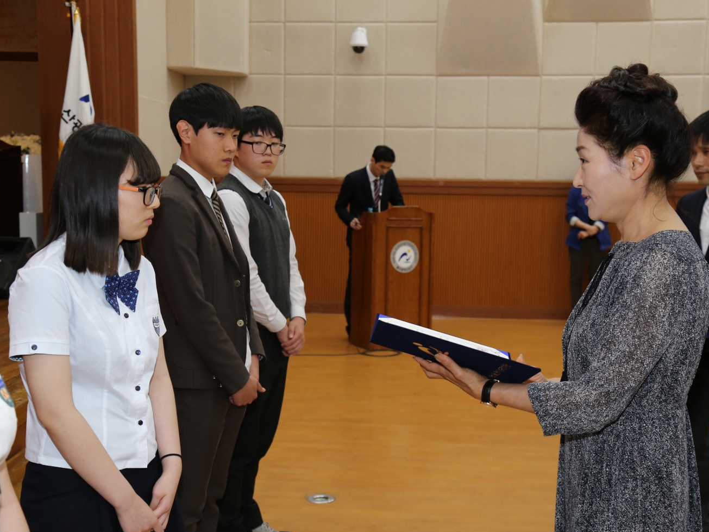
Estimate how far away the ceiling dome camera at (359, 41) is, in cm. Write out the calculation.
Opposite edges: (359, 26), (359, 53)
True size ≈ 26.0 cm
Apparent size = 53 - 26 = 27 px
Focal length ≈ 710 px
Distance from the camera = focal length * true size / apparent size = 710 * 26.0 / 27 = 683.7 cm
